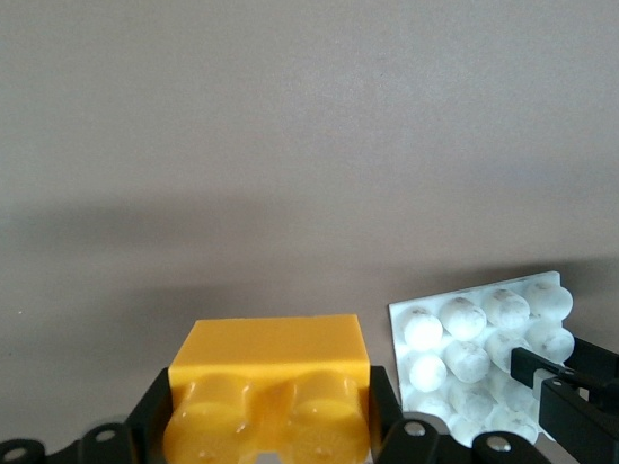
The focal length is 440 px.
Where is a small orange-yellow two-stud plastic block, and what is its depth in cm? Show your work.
Pixel: (262, 384)
Edge pixels: (173, 402), (367, 398)
Size in the image = sqrt((367 - 173)^2 + (402 - 398)^2) = 194 px
True size: about 6.0 cm
Distance from the camera = focal length * true size / size in the image = 440 * 6.0 / 194 = 13.6 cm
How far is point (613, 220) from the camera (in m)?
0.311
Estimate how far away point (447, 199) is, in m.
0.296
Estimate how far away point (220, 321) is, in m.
0.164
